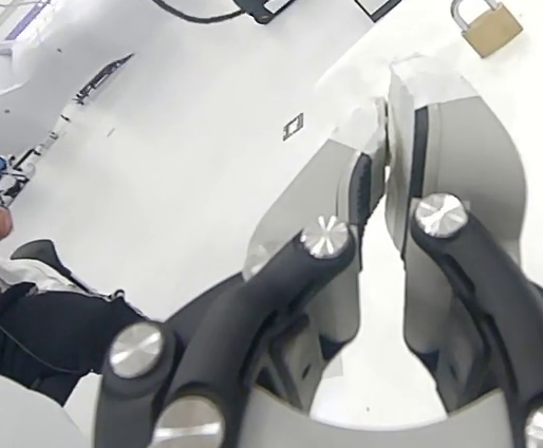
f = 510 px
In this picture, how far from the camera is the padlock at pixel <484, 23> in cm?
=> 39.1
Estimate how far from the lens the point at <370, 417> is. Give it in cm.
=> 32.8
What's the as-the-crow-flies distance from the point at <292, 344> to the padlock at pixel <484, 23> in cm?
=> 39.2
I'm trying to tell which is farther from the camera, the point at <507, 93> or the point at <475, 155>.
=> point at <507, 93>
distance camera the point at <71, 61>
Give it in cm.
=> 56.3
